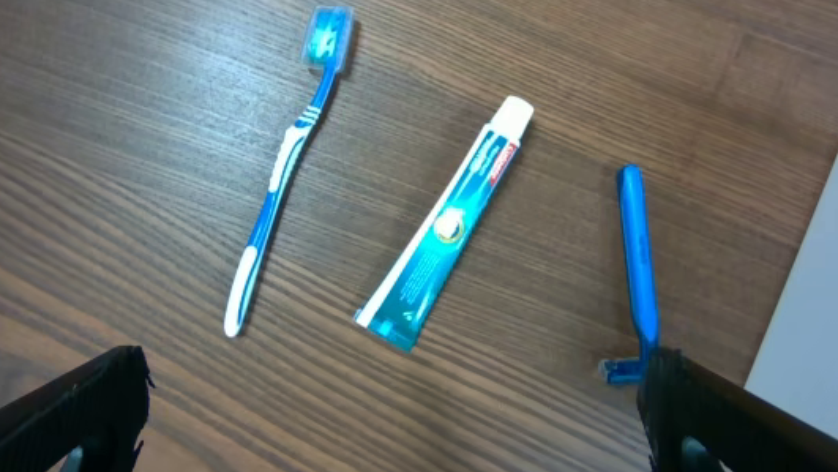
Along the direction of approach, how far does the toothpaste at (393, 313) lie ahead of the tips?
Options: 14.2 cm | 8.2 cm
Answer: 14.2 cm
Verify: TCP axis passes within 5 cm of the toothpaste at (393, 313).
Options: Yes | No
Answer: No
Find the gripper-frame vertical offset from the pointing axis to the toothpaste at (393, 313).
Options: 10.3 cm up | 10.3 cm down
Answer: 10.3 cm down
